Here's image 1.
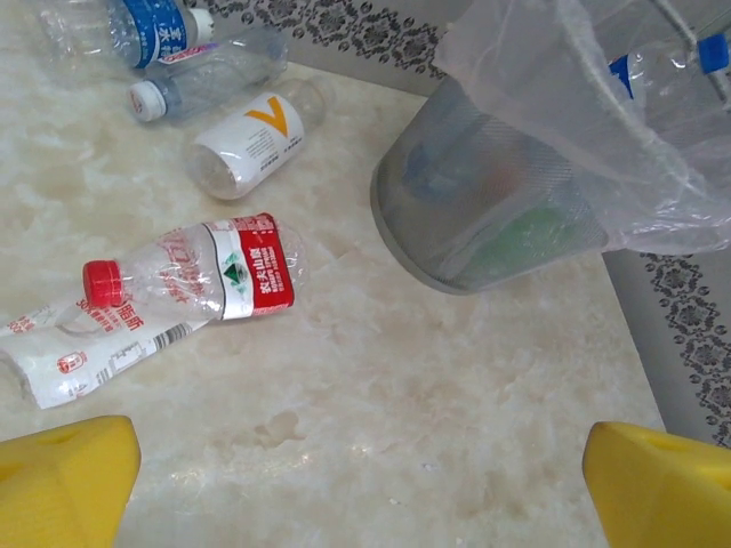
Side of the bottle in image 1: left.
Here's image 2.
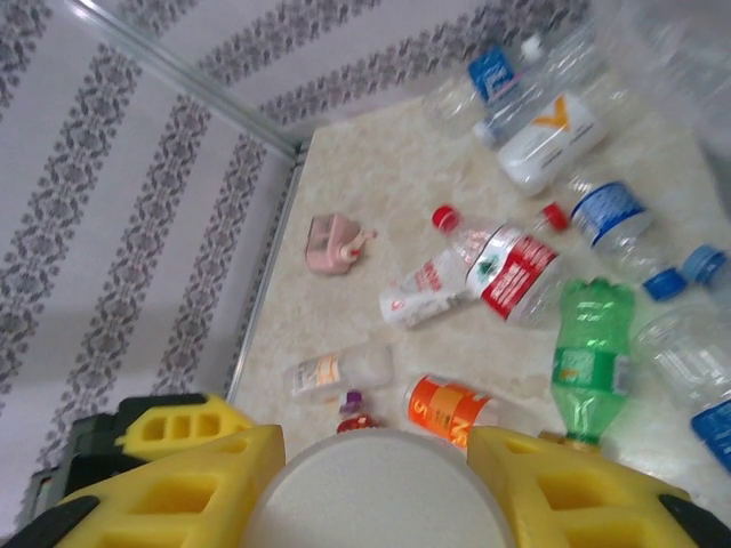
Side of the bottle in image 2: right.
